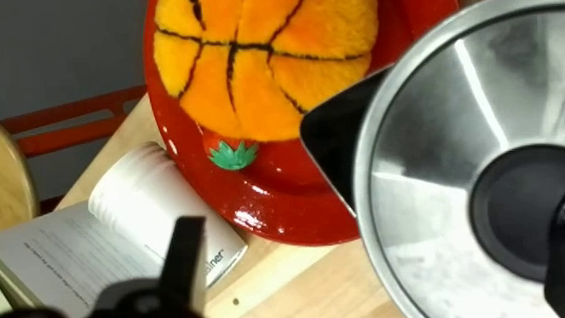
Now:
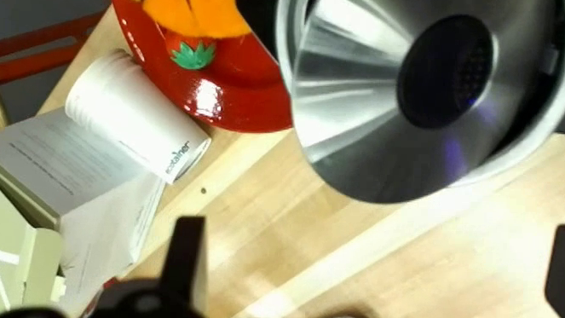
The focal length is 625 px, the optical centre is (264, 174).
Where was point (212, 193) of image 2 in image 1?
[246, 305]
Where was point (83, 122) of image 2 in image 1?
[106, 221]
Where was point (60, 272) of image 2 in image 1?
out of view
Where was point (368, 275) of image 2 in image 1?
out of view
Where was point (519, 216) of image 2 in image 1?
out of view
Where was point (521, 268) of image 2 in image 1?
out of view
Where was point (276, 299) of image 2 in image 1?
out of view
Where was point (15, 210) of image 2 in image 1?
out of view
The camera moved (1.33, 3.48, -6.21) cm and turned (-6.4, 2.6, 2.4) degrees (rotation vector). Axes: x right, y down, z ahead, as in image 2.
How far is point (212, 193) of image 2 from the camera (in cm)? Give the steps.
Same point in image 1: (246, 305)
Lens distortion: small
Corrected for the turn = (246, 305) rotated by (6.4, -2.6, -2.4) degrees = (222, 235)
Parallax in y = 235 − 193 = 42 px
Pixels from centre = 235 − 174 = 61 px
Depth = (focal length × move down − pixels from centre × move ahead) / parallax = (625 × 3.48 − 61 × (-6.21)) / 42 = (2175 − (-378.81)) / 42 = 2553.81 / 42 = 60.8 cm
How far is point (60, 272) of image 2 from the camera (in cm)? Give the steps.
Same point in image 1: out of view, so can't triangulate
Depth ≈ 53.6 cm
